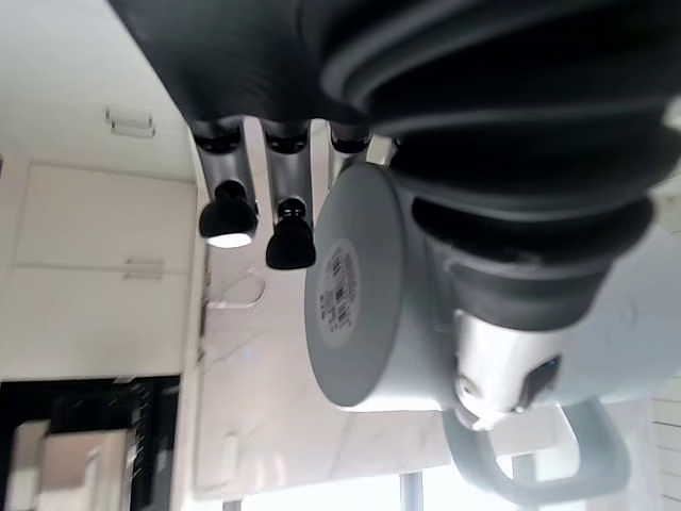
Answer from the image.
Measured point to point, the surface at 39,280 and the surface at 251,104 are 155.2 centimetres apart.
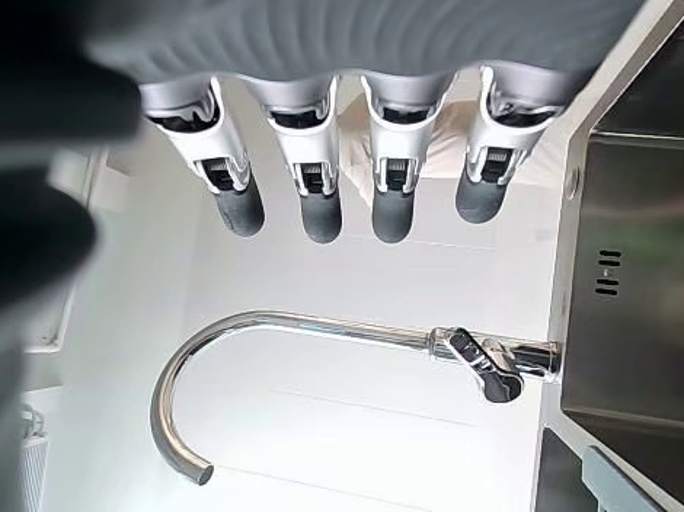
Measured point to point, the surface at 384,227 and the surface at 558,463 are 47.9 centimetres apart.
